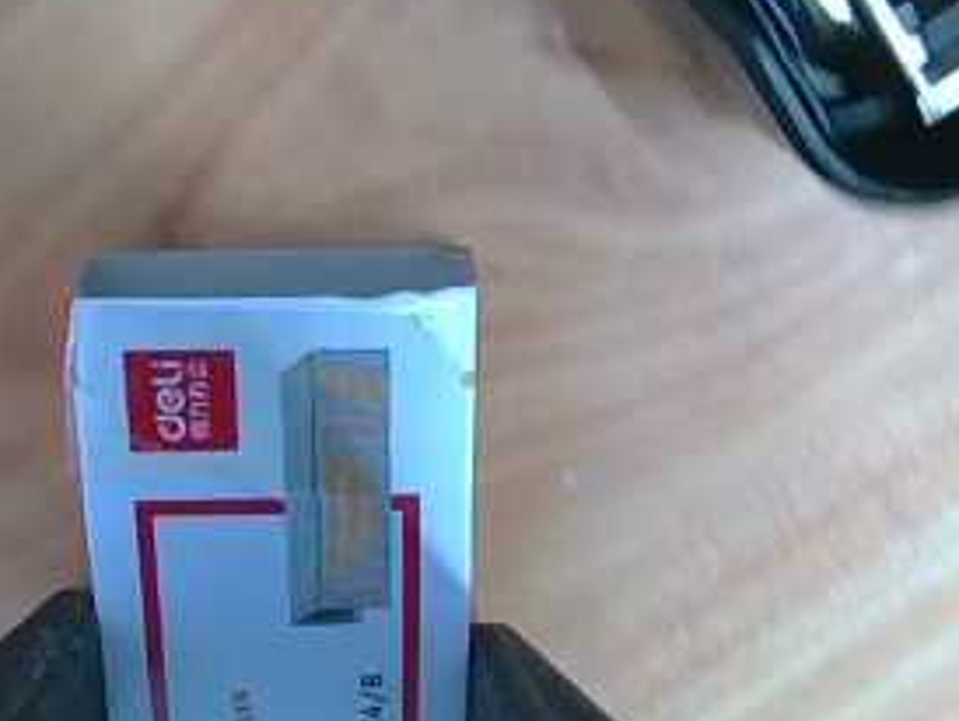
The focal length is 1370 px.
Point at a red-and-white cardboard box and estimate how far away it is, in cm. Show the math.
Location: (271, 460)
Edge pixels: (92, 574), (470, 574)
Span in pixels = 470 - 92 = 378 px
Physical span ≈ 3.6 cm
Distance from the camera = focal length * physical span / span in pixels = 1370 * 3.6 / 378 = 13.0 cm
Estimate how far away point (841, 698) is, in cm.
16.0
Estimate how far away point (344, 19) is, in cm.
12.8
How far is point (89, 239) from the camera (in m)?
0.135
